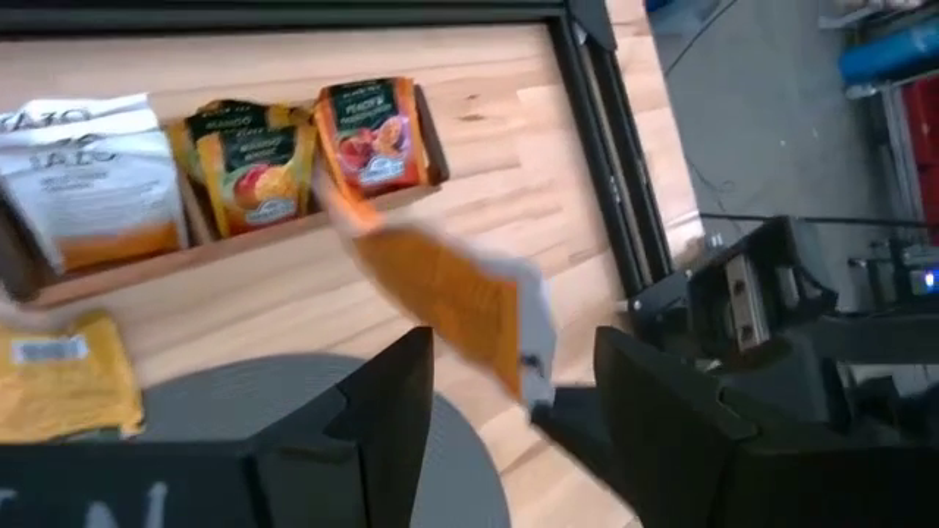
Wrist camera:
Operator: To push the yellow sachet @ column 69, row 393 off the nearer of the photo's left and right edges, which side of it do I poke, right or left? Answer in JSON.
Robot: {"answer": "right"}
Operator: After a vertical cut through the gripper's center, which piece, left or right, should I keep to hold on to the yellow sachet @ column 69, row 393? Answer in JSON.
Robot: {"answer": "left"}
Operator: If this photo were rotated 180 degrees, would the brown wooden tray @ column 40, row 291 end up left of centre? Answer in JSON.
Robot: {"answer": "no"}
